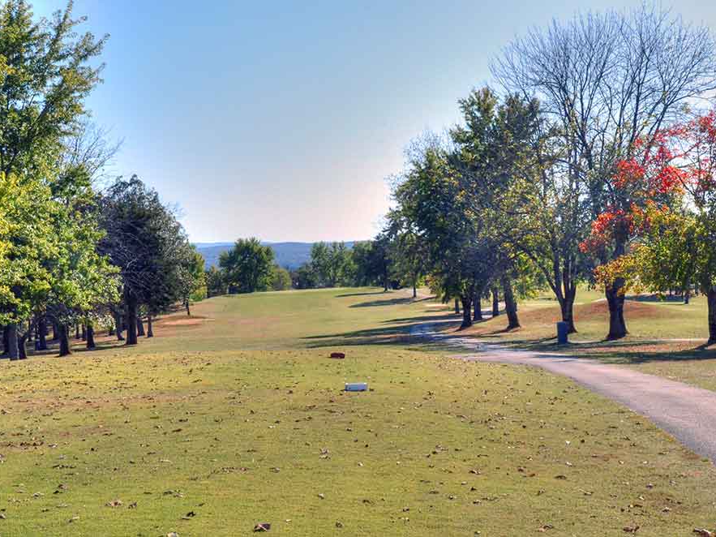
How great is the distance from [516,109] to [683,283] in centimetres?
1663

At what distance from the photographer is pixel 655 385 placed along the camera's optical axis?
63.6ft

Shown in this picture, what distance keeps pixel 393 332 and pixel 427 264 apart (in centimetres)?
563

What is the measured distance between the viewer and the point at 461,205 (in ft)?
151

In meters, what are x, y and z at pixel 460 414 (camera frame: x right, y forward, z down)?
(1.98, 15.25, 2.82)

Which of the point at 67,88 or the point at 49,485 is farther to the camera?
the point at 67,88

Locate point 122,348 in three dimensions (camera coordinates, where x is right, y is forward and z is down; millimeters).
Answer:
(-15589, 51960, 5276)

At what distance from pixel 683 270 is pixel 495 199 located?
13363 mm

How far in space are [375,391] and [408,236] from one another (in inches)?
1566

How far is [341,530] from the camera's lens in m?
8.05

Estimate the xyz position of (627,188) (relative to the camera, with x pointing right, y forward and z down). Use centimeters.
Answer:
(1226, 3613, -364)

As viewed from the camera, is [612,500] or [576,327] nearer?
[612,500]

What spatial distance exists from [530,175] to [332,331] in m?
24.9

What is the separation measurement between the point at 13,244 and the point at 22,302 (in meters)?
2.43

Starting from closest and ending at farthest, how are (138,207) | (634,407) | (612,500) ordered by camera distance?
1. (612,500)
2. (634,407)
3. (138,207)

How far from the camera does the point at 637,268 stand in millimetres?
32494

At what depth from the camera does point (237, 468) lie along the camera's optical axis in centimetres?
1071

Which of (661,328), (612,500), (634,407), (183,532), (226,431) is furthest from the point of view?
(661,328)

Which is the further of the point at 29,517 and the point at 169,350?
the point at 169,350

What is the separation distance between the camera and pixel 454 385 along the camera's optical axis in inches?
772

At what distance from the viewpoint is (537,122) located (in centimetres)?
4197

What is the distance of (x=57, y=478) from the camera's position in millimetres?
10309

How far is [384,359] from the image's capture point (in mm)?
25982
